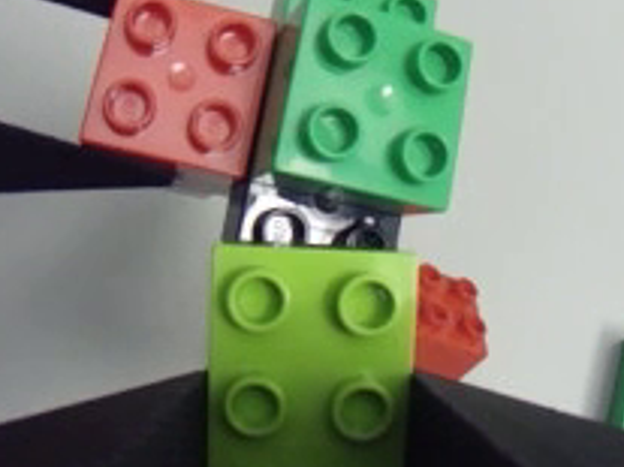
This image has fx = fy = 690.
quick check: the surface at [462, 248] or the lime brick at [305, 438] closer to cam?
the lime brick at [305, 438]
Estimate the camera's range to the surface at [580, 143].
273mm
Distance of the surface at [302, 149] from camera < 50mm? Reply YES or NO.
NO
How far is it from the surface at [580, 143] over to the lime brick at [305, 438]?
218mm
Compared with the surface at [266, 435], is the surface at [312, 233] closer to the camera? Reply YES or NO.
NO
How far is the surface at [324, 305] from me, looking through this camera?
101mm
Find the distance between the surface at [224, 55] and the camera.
118mm
